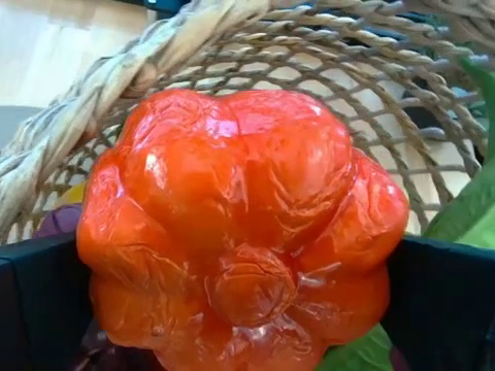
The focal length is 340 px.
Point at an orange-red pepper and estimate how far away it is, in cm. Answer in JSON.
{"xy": [243, 221], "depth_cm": 7.0}
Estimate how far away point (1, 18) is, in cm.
36.3
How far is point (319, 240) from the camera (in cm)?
7.4
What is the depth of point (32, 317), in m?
0.065
